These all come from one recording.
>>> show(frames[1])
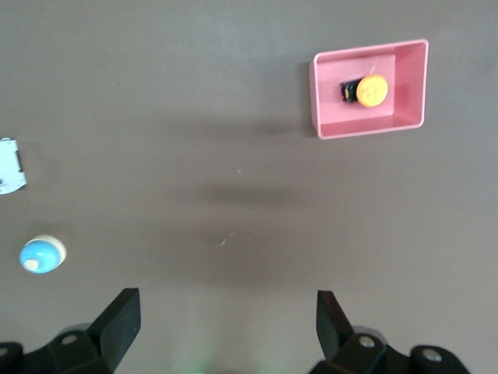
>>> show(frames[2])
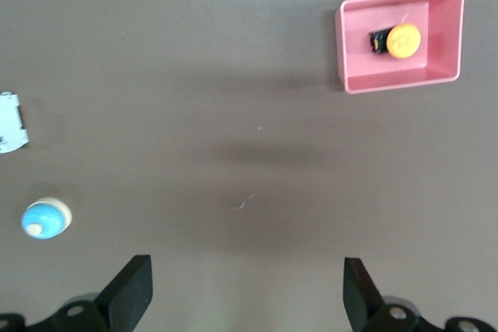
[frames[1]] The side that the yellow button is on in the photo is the right.
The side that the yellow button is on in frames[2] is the right.
